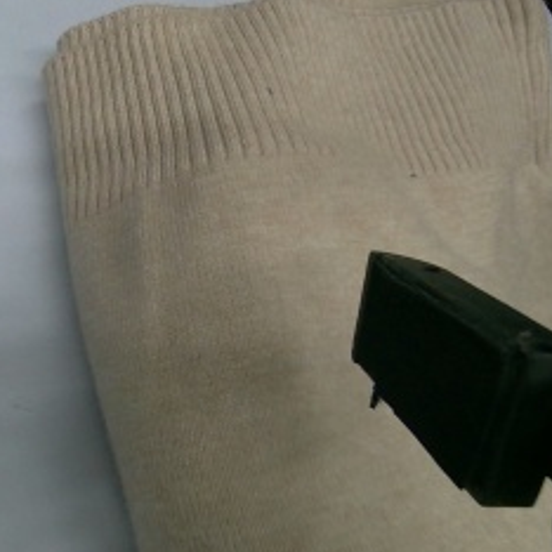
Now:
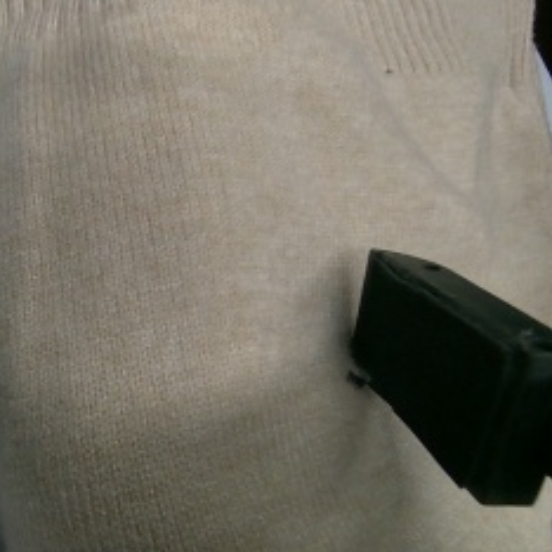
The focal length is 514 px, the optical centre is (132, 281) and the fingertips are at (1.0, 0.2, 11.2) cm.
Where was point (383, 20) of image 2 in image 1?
[409, 132]
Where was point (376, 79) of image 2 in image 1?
[400, 187]
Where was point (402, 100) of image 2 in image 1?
[425, 197]
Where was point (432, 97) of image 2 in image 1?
[452, 192]
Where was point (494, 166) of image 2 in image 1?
[522, 234]
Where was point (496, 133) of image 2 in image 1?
[522, 206]
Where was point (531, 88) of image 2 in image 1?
out of view
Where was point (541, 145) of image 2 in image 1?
out of view
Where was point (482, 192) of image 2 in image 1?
[506, 260]
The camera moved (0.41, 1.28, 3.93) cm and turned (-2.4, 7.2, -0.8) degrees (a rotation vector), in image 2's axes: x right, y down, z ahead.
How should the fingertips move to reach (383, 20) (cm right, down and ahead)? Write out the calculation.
Same point in image 1: (409, 132)
Lens distortion: small
With the camera's turn undone = (409, 132) rotated by (2.4, -7.2, 0.8) degrees = (335, 121)
Shift in y = 121 - 20 = 101 px
Pixels from centre = 121 - 281 = -160 px
Depth = (focal length * move down - pixels from centre * move ahead) / shift = (514 * 1.28 - (-160) * 3.93) / 101 = (657.92 - (-628.8)) / 101 = 1286.72 / 101 = 12.7 cm
Right of the camera = (x - centre x) * depth / focal length = (383 - 132) * 12.7 / 514 = 6.2 cm
Down from the camera = (y - centre y) * depth / focal length = (20 - 281) * 12.7 / 514 = -6.4 cm
Offset = (right, down, depth) - fingertips = (6.2, -6.4, 12.7) - (1.0, 0.2, 11.2) = (5.2, -6.6, 1.5) cm
If I closed now, would that point be between the fingertips? no
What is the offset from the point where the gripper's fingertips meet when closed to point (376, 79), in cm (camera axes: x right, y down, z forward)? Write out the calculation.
Same point in image 1: (400, 187)
Lens distortion: small
With the camera's turn undone = (400, 187) rotated by (2.4, -7.2, 0.8) degrees = (326, 173)
Shift in y = 173 - 79 = 94 px
Pixels from centre = 173 - 281 = -108 px
Depth = (focal length * move down - pixels from centre * move ahead) / shift = (514 * 1.28 - (-108) * 3.93) / 94 = (657.92 - (-424.44)) / 94 = 1082.36 / 94 = 11.5 cm
Right of the camera = (x - centre x) * depth / focal length = (376 - 132) * 11.5 / 514 = 5.5 cm
Down from the camera = (y - centre y) * depth / focal length = (79 - 281) * 11.5 / 514 = -4.5 cm
Offset = (right, down, depth) - fingertips = (5.5, -4.5, 11.5) - (1.0, 0.2, 11.2) = (4.5, -4.7, 0.3) cm
If I closed now, would that point be between the fingertips? no
